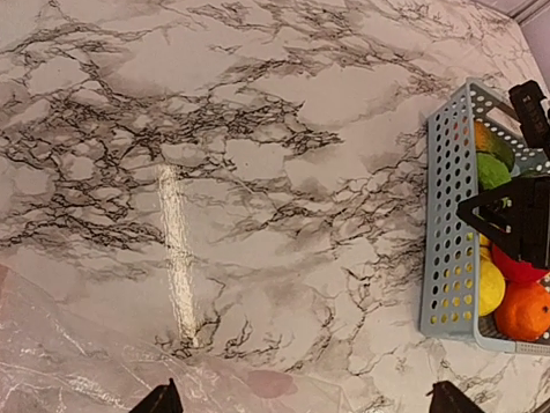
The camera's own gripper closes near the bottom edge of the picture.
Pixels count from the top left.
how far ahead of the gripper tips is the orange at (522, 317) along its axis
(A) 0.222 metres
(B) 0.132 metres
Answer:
A
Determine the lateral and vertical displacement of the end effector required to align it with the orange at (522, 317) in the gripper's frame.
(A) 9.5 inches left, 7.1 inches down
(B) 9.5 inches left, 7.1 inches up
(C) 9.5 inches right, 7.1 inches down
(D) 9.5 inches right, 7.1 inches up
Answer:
C
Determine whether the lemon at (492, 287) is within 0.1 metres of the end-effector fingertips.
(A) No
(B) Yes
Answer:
A
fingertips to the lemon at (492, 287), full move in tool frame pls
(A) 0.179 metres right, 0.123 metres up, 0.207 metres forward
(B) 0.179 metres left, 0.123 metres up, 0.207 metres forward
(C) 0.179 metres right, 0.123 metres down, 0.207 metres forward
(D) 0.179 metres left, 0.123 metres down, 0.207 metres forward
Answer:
C
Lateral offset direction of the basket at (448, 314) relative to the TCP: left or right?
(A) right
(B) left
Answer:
A
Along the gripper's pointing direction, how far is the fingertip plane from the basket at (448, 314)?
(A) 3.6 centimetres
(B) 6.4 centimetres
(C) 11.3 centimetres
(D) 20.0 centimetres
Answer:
D
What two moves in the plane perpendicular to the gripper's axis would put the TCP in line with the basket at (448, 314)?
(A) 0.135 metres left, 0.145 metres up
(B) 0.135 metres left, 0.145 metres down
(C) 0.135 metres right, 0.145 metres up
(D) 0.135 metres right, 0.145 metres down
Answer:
D
